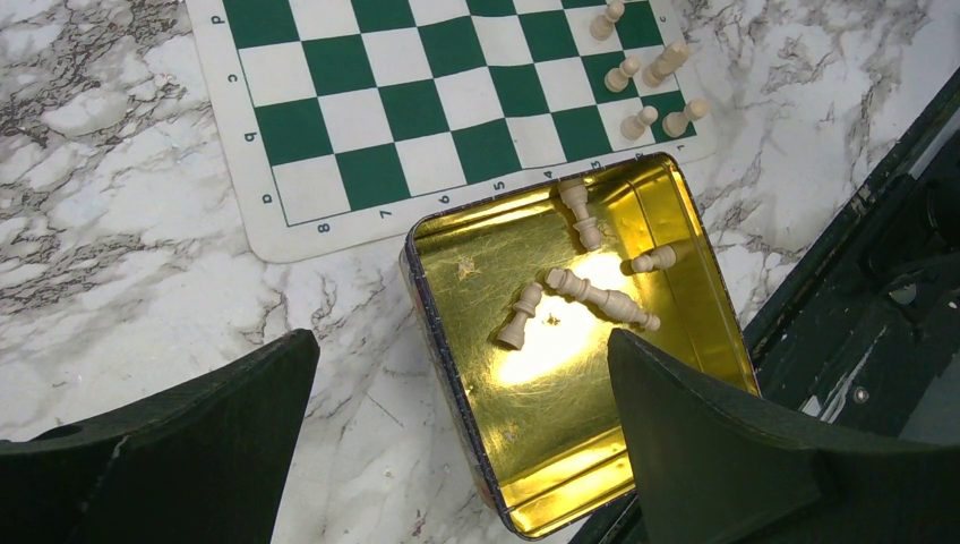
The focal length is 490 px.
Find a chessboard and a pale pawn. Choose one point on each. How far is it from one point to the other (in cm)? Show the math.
Chessboard: pixel (404, 107), depth ≈ 30.8 cm
Pale pawn: pixel (511, 334), depth ≈ 28.7 cm
Gap in the image plane ≈ 15.5 cm
Depth gap = 30.8 − 28.7 = 2.1 cm
Straight-line distance = √(gap in the image plane² + depth gap²) = √(15.5² + 2.1²) = 15.6 cm
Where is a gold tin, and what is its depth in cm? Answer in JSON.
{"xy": [528, 396], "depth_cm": 29.8}
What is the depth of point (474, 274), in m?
0.301
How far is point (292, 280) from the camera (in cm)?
27.7
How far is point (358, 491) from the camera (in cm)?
27.0
